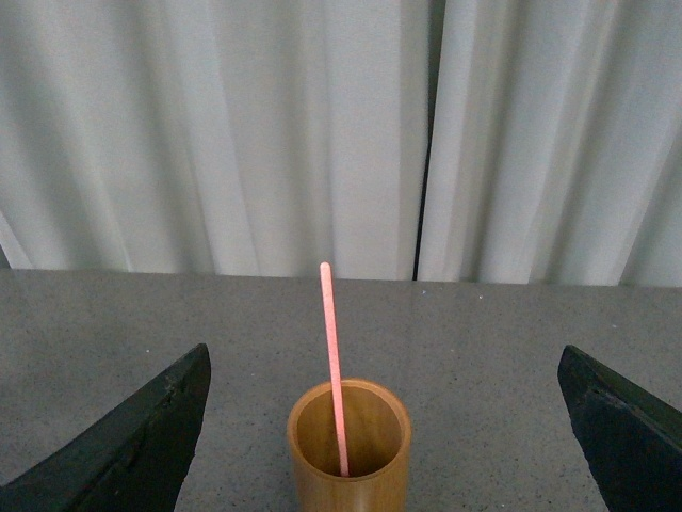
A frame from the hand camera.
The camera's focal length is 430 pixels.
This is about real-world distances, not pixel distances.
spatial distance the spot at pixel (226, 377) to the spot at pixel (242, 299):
15.4 cm
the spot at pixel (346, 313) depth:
58.6 cm
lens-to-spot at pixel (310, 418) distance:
29.5 cm
